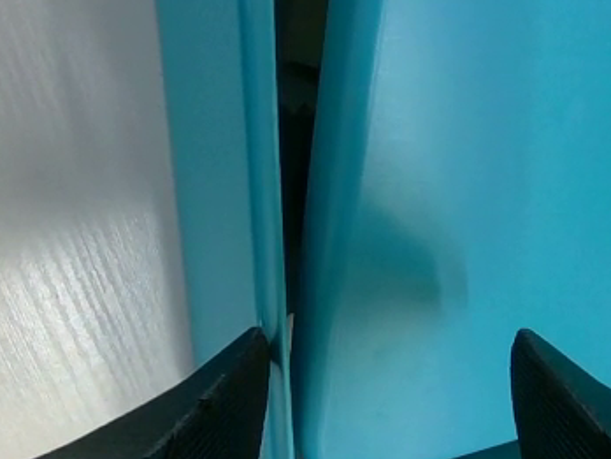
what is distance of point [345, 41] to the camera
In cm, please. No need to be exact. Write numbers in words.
Thirteen centimetres.
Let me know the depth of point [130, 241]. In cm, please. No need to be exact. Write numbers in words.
Nineteen centimetres.
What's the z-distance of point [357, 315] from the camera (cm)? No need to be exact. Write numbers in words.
Fifteen centimetres.
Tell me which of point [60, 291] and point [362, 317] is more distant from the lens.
Point [60, 291].
